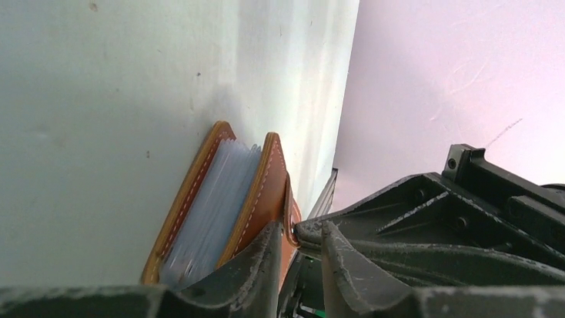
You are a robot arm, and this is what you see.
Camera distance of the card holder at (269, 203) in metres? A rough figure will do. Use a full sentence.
From where the picture was taken, the card holder is about 0.13 metres away.

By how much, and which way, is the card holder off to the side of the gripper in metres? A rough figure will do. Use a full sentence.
The lateral shift required before the jaws line up with the card holder is 0.01 metres left.

